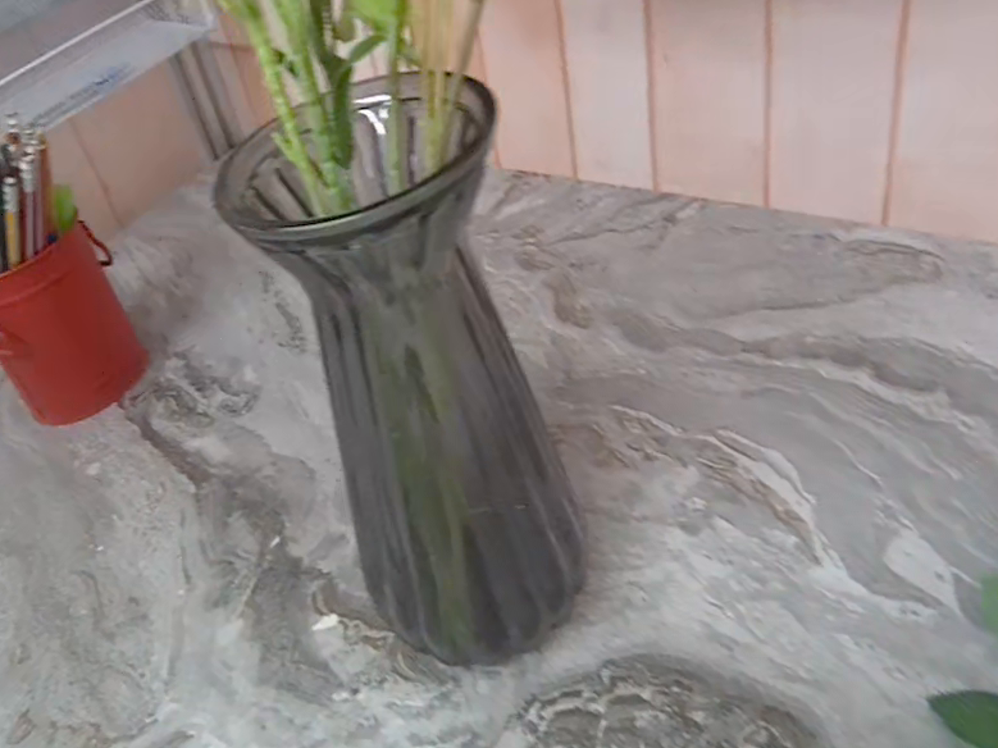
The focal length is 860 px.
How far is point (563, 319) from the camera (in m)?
0.537
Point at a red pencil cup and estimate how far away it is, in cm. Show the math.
Position in the image: (42, 319)
Edge pixels: (21, 264), (94, 414)
Size in the image = sqrt((94 - 21)^2 + (414 - 264)^2) = 167 px
True size ≈ 11.1 cm
Depth = focal length * true size / size in the image = 860 * 11.1 / 167 = 57.2 cm
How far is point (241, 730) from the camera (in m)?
0.386
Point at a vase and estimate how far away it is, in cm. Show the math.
Position in the image: (469, 532)
Edge pixels: (349, 123), (461, 663)
Size in the image = sqrt((461 - 349)^2 + (663 - 123)^2) = 551 px
True size ≈ 21.1 cm
Depth = focal length * true size / size in the image = 860 * 21.1 / 551 = 32.9 cm
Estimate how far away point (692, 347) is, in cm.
48.4
